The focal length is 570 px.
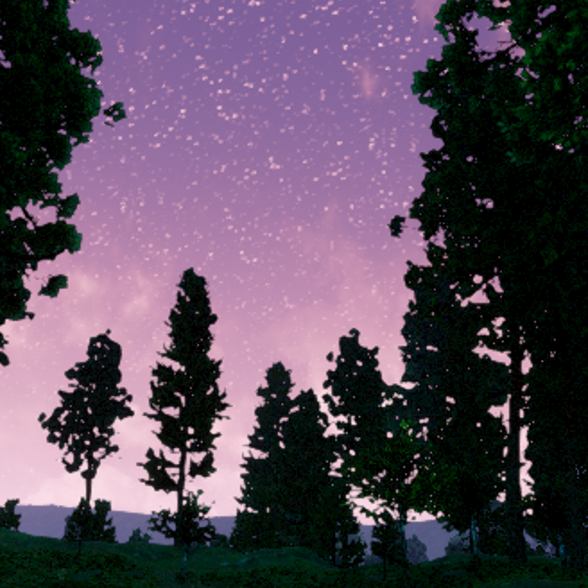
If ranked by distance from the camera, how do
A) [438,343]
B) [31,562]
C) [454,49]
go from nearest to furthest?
[454,49], [31,562], [438,343]

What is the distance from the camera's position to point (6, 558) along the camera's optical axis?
30710 millimetres

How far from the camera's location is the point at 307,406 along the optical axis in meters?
66.2

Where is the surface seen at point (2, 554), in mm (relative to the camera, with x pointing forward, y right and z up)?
(31130, -17705, -15849)

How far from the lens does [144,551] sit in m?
39.2

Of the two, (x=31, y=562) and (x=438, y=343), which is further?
(x=438, y=343)

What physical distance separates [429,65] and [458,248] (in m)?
28.5

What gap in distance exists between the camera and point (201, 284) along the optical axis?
52.7 metres

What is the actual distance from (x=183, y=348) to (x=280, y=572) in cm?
2094

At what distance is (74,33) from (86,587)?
21747mm

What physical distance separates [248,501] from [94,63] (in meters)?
59.6

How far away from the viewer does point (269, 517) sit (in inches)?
2189

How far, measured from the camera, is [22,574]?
27.9 m

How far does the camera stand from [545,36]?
10215 mm

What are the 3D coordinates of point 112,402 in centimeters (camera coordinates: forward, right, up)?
(5644, -1891, -1134)

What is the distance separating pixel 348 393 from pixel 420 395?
1325 centimetres

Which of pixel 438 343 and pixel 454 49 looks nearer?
pixel 454 49

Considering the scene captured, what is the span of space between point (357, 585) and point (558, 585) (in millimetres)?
10345

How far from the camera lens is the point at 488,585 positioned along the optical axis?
848 inches

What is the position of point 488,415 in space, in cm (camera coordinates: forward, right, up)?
(6309, 2042, -1340)

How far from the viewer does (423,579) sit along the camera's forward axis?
94.8ft

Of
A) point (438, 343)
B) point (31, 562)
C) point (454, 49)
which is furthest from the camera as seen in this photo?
point (438, 343)
